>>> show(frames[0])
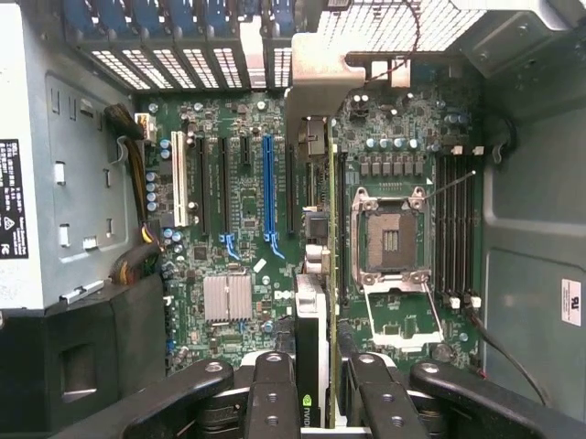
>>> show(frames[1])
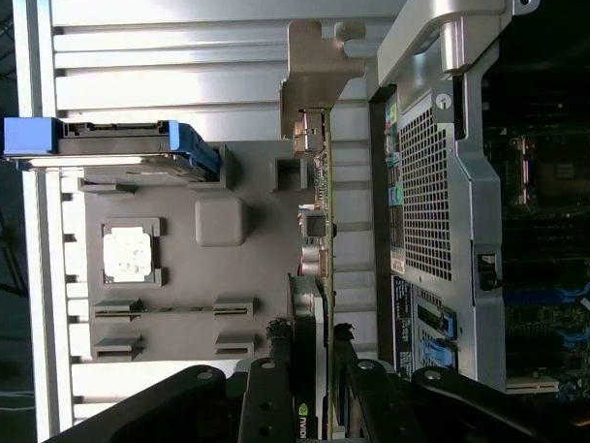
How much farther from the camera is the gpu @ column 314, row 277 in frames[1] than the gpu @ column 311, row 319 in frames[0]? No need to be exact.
0.03 m
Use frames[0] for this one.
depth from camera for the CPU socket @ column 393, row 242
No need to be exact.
0.35 m
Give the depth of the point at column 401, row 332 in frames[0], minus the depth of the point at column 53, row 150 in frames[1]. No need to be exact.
0.15 m
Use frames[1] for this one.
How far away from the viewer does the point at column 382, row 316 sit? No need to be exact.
0.36 m
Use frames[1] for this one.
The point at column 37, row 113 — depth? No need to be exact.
0.36 m
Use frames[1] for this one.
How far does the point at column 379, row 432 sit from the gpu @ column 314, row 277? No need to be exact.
0.08 m
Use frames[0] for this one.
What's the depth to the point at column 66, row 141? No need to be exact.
0.22 m
